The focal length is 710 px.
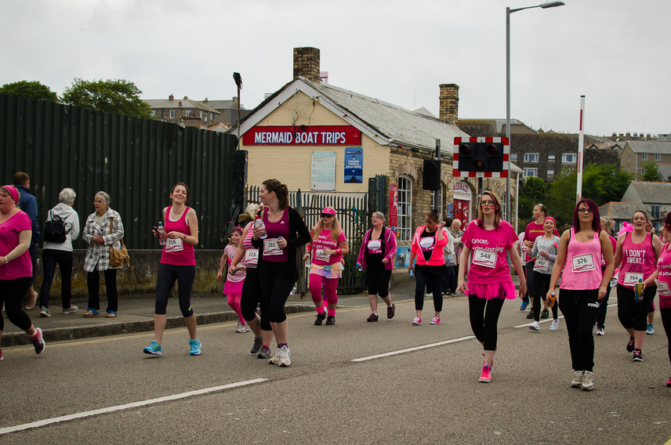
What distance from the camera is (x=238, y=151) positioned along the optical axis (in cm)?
1595

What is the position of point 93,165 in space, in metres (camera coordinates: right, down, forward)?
(-4.37, -1.03, 12.83)

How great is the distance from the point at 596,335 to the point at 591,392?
15.2 feet

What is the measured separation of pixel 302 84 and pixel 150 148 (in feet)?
31.8

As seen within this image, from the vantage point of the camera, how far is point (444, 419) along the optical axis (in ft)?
17.7

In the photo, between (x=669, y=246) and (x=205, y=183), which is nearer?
(x=669, y=246)

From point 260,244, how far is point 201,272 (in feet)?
24.2

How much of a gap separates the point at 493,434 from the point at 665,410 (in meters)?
1.93

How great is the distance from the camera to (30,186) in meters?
11.7

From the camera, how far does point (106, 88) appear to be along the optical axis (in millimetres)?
73703

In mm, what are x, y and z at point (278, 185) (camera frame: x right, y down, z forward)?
(-599, -393, 7480)

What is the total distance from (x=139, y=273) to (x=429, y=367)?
732cm

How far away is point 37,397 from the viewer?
579 cm

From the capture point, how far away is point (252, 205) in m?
9.58

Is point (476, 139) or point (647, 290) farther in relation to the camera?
point (476, 139)

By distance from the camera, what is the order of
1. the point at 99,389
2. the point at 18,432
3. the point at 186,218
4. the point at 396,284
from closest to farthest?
1. the point at 18,432
2. the point at 99,389
3. the point at 186,218
4. the point at 396,284

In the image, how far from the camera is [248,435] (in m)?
4.81

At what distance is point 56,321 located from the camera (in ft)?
32.5

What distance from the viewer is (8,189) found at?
24.3 feet

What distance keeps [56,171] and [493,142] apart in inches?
347

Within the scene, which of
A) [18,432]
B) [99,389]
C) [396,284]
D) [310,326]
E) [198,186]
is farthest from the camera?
[396,284]

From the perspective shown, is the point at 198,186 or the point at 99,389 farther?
the point at 198,186

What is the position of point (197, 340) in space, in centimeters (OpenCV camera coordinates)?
(-158, 135, 812)
